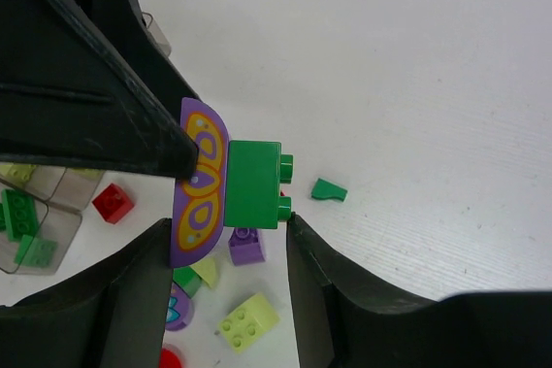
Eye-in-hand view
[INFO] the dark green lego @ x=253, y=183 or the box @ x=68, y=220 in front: dark green lego
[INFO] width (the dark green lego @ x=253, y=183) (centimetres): 1.9
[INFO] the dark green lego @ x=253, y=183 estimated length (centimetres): 3.1
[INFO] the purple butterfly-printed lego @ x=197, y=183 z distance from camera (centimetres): 13.5
